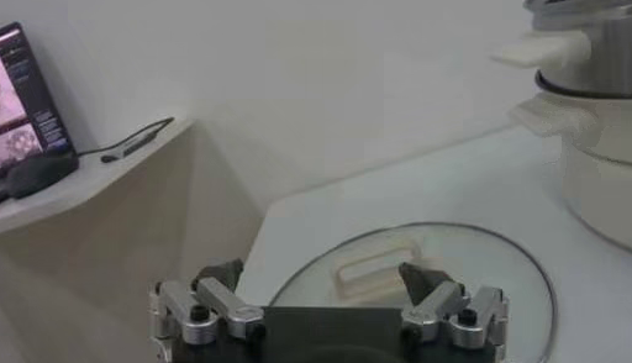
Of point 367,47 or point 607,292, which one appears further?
point 367,47

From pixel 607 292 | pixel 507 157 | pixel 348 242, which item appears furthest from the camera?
pixel 507 157

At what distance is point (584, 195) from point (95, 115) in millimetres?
781

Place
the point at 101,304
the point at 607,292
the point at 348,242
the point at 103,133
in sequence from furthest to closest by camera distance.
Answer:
the point at 101,304
the point at 103,133
the point at 348,242
the point at 607,292

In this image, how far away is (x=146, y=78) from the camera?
723mm

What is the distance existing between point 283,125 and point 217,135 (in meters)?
0.13

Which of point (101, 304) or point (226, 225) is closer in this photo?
point (226, 225)

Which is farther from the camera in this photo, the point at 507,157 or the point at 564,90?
the point at 507,157

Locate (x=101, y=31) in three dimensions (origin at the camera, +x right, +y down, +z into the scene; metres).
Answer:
(-0.381, -0.266, 0.700)

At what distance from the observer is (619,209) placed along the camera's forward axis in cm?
34.2

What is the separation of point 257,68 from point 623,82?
1.759 ft

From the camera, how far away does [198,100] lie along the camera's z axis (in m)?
0.73

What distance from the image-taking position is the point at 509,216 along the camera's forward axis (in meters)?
0.47

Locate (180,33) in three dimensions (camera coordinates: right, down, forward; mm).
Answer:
(-234, -255, 689)

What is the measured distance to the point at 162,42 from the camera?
69.7 centimetres

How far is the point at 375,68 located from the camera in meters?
0.68

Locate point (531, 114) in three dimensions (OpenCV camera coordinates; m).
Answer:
(0.194, -0.061, 0.366)

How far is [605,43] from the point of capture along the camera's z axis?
0.923 ft

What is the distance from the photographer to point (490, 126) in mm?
688

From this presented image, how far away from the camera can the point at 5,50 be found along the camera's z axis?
70.5cm

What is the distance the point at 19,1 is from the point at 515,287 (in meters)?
0.88

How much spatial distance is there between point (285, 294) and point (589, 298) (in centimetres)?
29.8

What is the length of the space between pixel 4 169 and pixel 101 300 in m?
0.35
